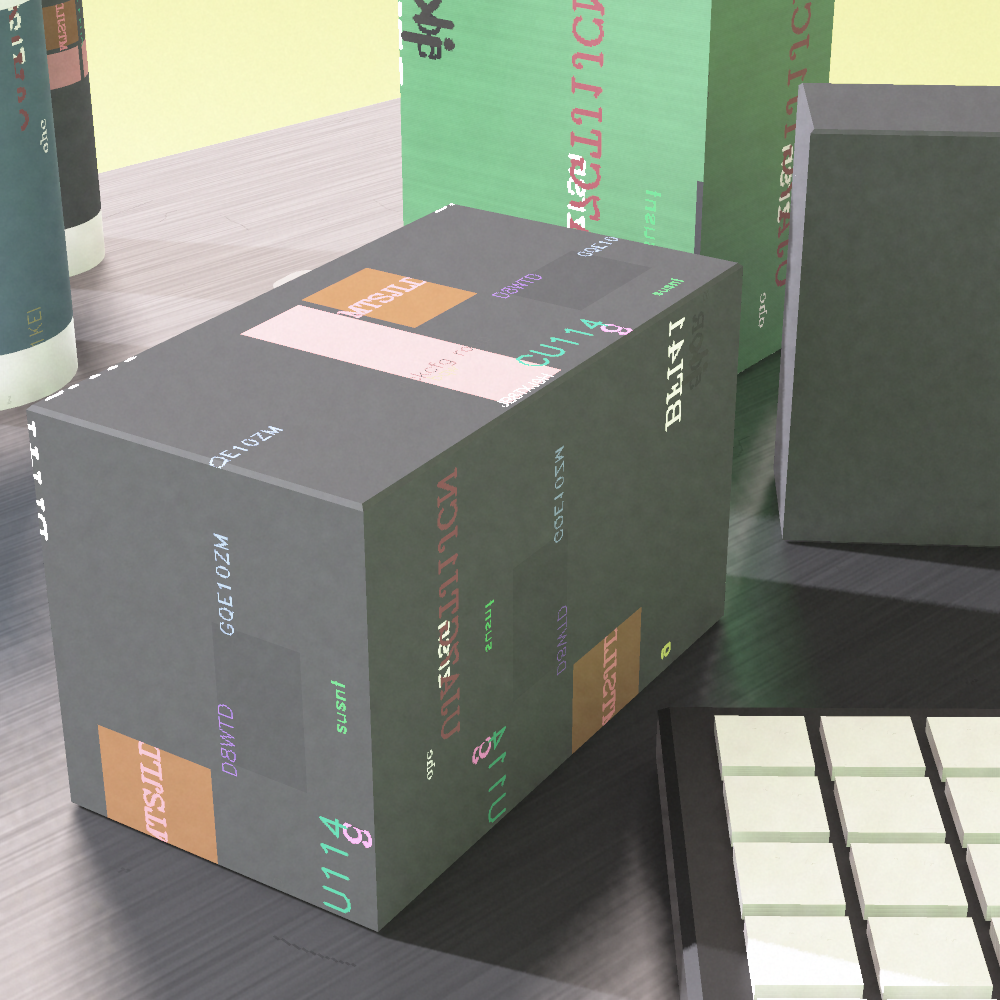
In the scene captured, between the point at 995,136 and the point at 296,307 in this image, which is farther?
the point at 995,136

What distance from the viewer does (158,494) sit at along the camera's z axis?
1.069ft

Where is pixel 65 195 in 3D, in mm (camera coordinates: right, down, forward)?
(-129, -90, 605)

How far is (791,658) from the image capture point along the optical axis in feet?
1.368

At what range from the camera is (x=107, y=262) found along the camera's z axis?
62.7cm

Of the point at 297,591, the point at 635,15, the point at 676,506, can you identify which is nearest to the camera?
the point at 297,591

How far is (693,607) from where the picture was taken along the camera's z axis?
16.39 inches

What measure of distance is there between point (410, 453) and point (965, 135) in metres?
0.162

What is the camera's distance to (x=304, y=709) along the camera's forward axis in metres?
0.326

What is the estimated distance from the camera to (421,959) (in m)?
0.332

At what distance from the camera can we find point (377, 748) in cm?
32.3

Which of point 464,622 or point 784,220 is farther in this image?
point 784,220

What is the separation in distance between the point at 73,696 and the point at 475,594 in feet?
0.250

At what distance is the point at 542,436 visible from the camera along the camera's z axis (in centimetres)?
34.4

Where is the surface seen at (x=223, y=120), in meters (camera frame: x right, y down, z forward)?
(-0.424, -0.582, 3.131)

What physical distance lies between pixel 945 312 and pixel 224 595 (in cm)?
18.4

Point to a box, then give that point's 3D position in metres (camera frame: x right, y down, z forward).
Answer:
(386, 545), at (-0.017, 0.007, 0.310)

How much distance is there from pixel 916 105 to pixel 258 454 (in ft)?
0.618
